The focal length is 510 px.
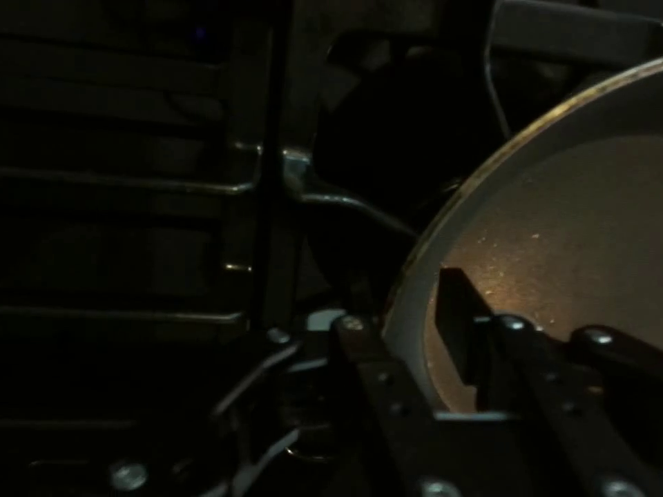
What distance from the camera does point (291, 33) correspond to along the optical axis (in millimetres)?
180

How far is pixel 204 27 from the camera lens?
0.18m

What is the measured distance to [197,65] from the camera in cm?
18.3

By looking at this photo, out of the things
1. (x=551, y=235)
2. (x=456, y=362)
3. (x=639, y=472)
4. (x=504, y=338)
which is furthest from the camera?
(x=551, y=235)

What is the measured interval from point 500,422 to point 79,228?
0.18m

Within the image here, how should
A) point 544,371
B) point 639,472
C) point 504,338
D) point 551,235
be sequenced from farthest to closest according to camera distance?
point 551,235 → point 504,338 → point 544,371 → point 639,472

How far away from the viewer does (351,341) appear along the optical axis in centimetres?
11.9

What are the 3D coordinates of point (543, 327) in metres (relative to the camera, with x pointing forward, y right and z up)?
(0.197, 0.081, -0.030)

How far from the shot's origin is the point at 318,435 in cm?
23.7

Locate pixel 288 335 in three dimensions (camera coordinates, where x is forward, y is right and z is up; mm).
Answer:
(121, -10, -21)

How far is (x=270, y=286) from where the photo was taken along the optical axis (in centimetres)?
21.2

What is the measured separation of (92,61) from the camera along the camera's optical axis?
17.8cm

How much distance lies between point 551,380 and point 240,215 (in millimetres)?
138

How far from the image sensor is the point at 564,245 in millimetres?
186

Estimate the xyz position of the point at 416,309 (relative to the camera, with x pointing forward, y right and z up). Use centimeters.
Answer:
(17.4, 2.9, -2.1)

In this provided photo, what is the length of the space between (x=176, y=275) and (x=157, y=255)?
1.2 cm

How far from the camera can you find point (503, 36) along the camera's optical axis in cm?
19.1

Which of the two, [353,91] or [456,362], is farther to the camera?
[353,91]

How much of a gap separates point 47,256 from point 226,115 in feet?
0.32

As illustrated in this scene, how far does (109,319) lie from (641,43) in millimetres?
234

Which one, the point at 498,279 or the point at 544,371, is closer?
the point at 544,371

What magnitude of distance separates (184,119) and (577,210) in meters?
0.15

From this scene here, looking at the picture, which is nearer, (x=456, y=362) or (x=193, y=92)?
(x=456, y=362)
